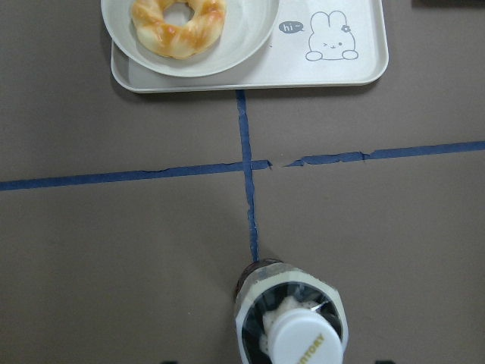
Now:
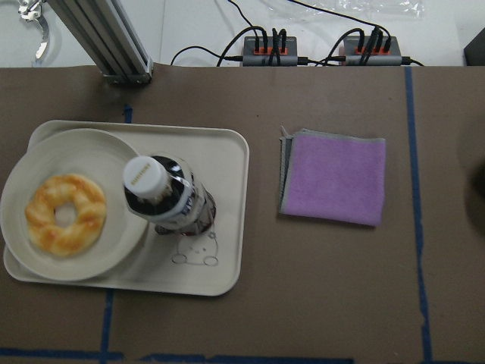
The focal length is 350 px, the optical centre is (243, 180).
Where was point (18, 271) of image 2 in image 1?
[129, 86]
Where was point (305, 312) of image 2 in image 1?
[464, 95]
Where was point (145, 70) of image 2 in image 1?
out of view
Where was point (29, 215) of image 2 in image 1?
[139, 12]
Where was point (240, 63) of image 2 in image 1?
out of view
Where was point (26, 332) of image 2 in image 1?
[151, 151]
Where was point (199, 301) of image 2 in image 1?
[345, 96]
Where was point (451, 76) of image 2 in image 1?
out of view
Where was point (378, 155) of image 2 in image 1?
out of view
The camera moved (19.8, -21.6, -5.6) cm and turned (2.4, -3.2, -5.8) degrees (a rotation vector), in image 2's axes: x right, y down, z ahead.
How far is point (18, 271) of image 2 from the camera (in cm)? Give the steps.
Match in image 1: (129, 86)
Lens distortion: small
Without the rotation = (129, 86) rotated by (-2.4, 3.2, 5.8) degrees = (160, 93)
Shift in y = 93 - 271 = -178 px
Pixels from centre = 93 - 180 = -87 px
Depth = (focal length * move down - pixels from centre * move ahead) / shift = (350 * (-21.6) - (-87) * (-5.6)) / (-178) = (-7560 - 487.2) / (-178) = -8047.2 / (-178) = 45.2 cm
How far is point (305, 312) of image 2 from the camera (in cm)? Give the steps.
Match in image 1: (464, 95)
Lens distortion: small
Without the rotation = (464, 95) rotated by (-2.4, 3.2, 5.8) degrees = (497, 132)
Shift in x = 497 - 305 = 192 px
Pixels from centre = 497 - 243 = 254 px
Depth = (focal length * move right - pixels from centre * move ahead) / shift = (350 * 19.8 - 254 * (-5.6)) / 192 = (6930 - (-1422.4)) / 192 = 8352.4 / 192 = 43.5 cm
